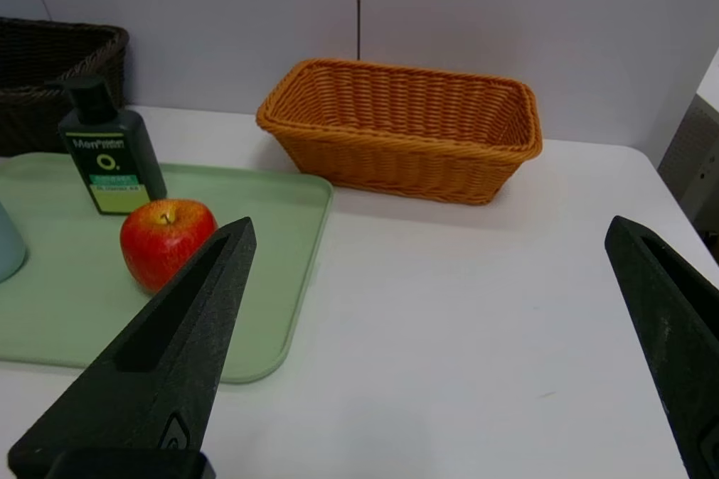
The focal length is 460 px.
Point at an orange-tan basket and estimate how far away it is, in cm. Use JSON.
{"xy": [402, 112], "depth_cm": 60.1}
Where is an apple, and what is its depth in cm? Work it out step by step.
Position in the image: (168, 226)
Edge pixels: (128, 268), (195, 201)
Apparent size = sqrt((195 - 128)^2 + (268 - 201)^2) = 95 px
Physical size: about 7.3 cm
Depth = focal length * physical size / apparent size = 460 * 7.3 / 95 = 35.3 cm
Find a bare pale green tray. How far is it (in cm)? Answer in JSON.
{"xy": [45, 318], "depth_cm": 37.2}
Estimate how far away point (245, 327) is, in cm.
37.5
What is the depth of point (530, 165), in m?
0.583
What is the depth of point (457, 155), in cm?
43.9
